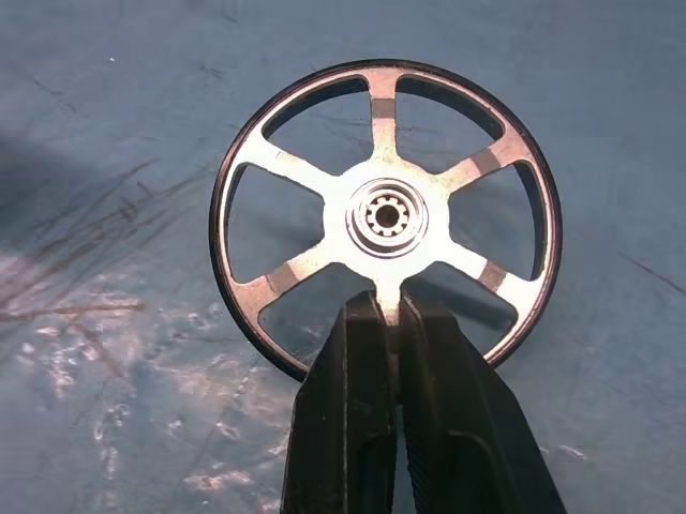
The z-distance from the camera to the spot at pixel column 579, row 348 is 4.6 inches.
The picture puts the spot at pixel column 542, row 18 at a depth of 7.5 inches.
Comparing the spot at pixel column 76, row 314 and the spot at pixel column 556, row 424, the smaller distance from the camera belongs to the spot at pixel column 556, row 424.
Between the spot at pixel column 189, row 470 and the spot at pixel column 72, row 241, the object deeper in the scene is the spot at pixel column 72, row 241.
